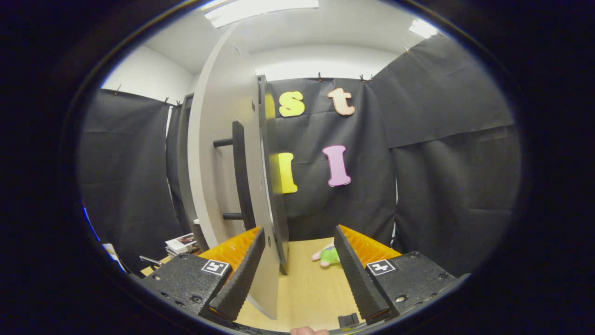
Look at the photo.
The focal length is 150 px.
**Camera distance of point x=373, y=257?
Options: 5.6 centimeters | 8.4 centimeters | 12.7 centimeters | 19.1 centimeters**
8.4 centimeters

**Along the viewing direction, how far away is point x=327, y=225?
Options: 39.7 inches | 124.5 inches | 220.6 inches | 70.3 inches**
39.7 inches

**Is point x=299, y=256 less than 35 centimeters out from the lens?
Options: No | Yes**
No

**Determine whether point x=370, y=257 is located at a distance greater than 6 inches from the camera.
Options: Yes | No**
No

